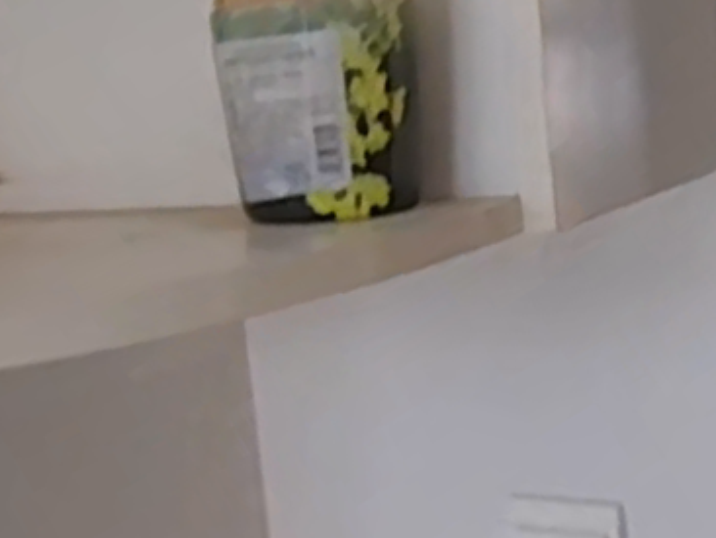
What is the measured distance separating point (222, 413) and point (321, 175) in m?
0.785

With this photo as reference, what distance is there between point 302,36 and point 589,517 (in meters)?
0.453

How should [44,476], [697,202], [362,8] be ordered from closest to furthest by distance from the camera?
[362,8]
[697,202]
[44,476]

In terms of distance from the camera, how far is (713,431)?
0.768 metres

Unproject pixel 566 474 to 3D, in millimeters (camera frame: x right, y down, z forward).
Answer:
(140, 138, 818)

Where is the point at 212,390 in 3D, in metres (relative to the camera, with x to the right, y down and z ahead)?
(-0.144, 0.121, 1.237)

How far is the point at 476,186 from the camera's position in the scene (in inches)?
21.07

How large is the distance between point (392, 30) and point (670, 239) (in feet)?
1.082

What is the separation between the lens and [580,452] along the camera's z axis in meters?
0.808

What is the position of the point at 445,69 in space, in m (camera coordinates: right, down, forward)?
(0.038, -0.088, 0.532)

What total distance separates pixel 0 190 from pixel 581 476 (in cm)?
40.9

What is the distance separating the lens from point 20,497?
1.112 metres

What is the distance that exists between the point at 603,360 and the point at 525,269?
7.9 centimetres

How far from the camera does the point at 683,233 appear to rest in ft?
2.453

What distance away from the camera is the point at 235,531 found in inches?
48.22

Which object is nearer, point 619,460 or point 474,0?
point 474,0

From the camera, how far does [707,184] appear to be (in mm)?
734

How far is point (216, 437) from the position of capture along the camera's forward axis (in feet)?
4.055

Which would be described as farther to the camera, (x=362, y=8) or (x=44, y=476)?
(x=44, y=476)

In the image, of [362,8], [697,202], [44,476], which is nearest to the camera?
[362,8]

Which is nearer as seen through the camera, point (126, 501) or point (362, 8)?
point (362, 8)

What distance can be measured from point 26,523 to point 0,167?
0.510m

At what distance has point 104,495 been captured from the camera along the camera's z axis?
3.813 feet
